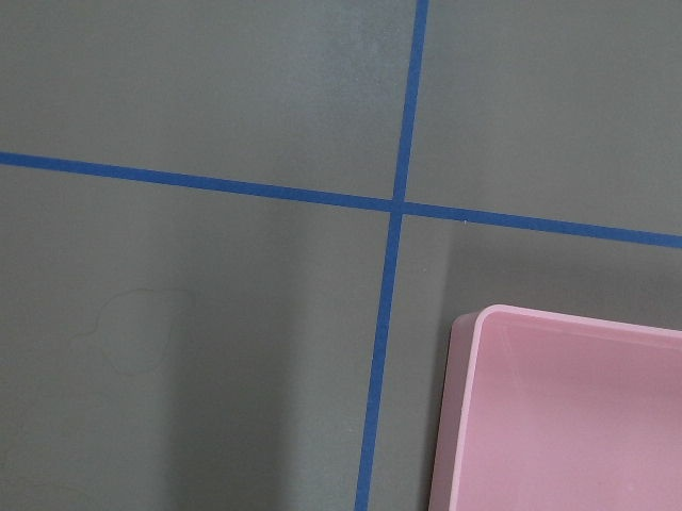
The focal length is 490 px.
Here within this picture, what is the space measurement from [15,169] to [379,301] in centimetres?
32.2

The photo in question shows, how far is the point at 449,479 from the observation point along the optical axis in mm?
314

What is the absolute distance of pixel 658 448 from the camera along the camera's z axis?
1.276 feet

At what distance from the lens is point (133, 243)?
0.405 metres

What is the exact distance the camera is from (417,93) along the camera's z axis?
0.413 metres

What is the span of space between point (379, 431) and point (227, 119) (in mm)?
284

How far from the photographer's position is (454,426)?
0.327 metres

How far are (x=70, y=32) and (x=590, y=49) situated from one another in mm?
442

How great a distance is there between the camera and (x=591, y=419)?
39.1cm

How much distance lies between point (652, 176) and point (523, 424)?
9.07 inches

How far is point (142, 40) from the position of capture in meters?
0.417

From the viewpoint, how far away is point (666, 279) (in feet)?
1.316

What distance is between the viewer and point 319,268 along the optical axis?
40.3cm

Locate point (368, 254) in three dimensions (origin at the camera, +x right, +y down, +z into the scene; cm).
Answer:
(2.1, 0.1, 40.4)

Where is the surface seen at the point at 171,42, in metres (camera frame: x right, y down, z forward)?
(-0.145, -0.180, 0.417)

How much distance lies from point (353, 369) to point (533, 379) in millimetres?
144

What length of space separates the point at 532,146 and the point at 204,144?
0.273 meters

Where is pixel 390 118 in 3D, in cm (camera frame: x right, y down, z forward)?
(4.0, -11.3, 41.2)
